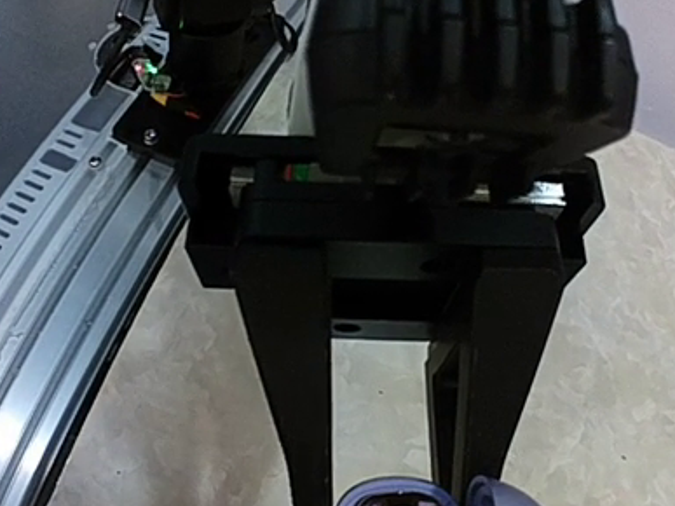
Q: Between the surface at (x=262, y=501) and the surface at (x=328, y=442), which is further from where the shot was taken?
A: surface at (x=262, y=501)
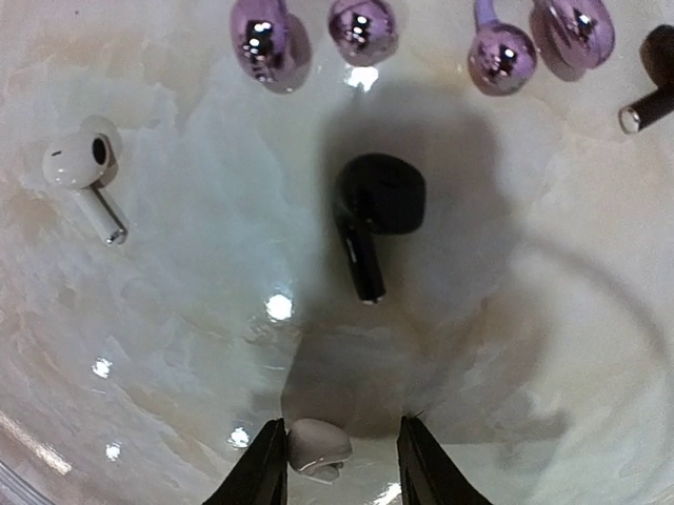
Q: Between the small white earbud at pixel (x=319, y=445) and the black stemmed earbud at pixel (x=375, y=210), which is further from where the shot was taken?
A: small white earbud
